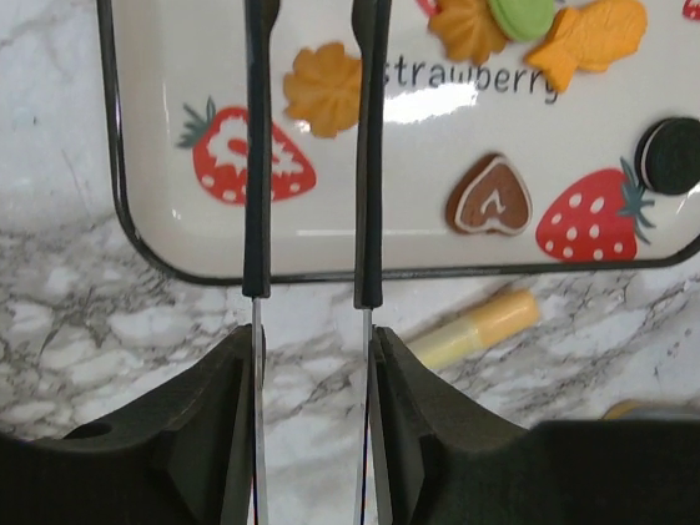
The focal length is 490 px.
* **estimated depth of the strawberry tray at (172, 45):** 216 mm.
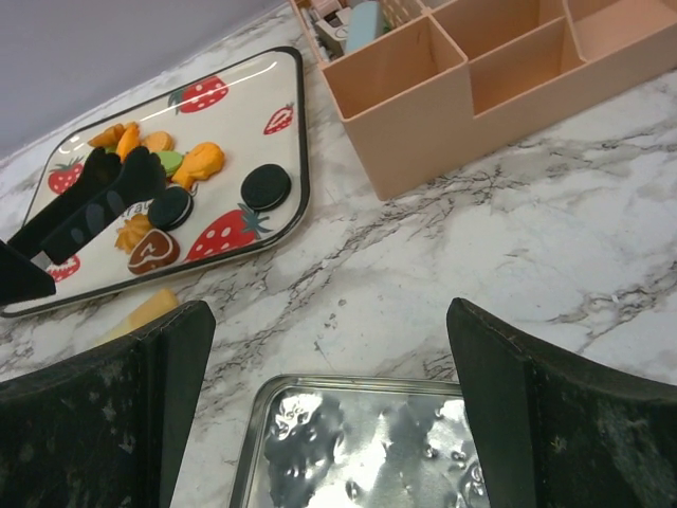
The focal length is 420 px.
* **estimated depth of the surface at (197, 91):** 490 mm.
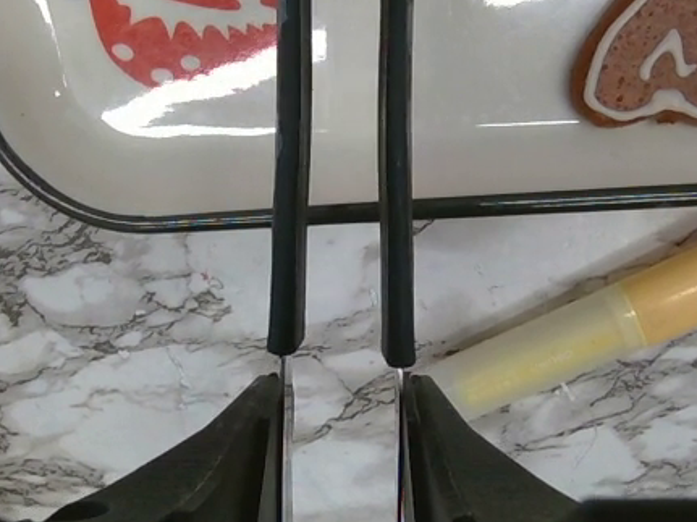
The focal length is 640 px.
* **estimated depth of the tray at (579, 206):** 179 mm.
